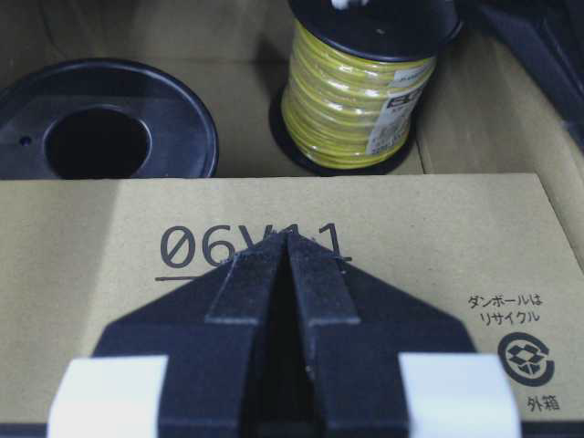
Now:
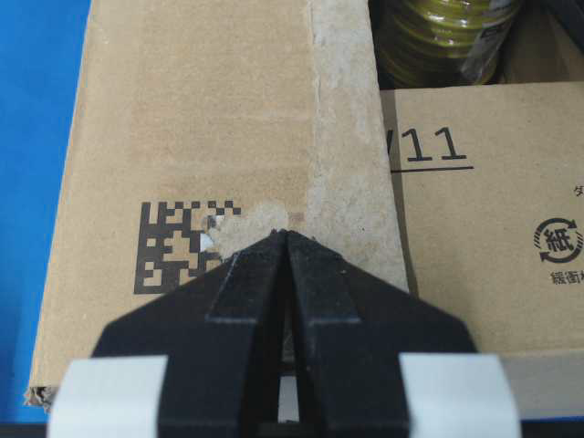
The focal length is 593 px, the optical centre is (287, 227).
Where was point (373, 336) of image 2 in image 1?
on the gripper
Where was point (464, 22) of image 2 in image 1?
[369, 91]
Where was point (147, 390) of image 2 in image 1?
on the gripper
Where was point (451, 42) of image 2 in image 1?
[357, 111]
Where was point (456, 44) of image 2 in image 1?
[362, 113]
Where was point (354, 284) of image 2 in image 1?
on the gripper
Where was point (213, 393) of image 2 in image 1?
on the gripper
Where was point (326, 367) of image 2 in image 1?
on the gripper
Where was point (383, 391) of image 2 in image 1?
on the gripper
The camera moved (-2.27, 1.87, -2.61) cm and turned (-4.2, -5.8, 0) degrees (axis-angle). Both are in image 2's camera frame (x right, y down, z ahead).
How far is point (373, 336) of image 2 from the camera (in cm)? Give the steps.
Match in image 1: it moves with the camera, so can't triangulate
Depth ≈ 9.1 cm
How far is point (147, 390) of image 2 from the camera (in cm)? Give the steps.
Match in image 1: it moves with the camera, so can't triangulate
Depth ≈ 7.9 cm
